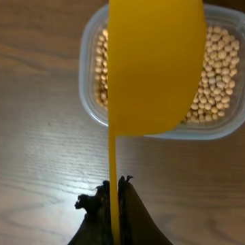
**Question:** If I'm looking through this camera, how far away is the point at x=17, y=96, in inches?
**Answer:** Approx. 10.9 in

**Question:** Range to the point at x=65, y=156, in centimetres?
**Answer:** Approx. 29.9 cm

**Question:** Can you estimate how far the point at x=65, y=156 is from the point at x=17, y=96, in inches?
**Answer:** Approx. 4.0 in

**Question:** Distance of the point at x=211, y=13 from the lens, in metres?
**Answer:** Approx. 0.193 m

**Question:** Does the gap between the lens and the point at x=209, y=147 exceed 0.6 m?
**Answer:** No

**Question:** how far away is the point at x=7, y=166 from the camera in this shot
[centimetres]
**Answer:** Approx. 30.5 cm

